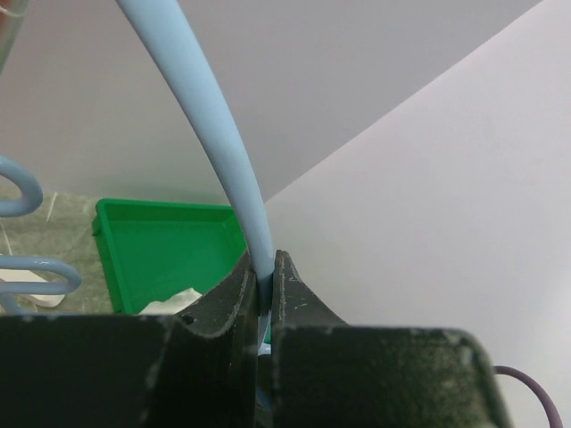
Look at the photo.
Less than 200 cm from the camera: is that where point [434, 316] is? Yes.
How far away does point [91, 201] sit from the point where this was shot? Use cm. About 66.6 cm from the camera.
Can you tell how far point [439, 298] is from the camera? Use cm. I'd say 71.0 cm.
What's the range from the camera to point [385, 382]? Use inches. Around 1.2 in.
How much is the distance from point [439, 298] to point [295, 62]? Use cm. 53.4 cm
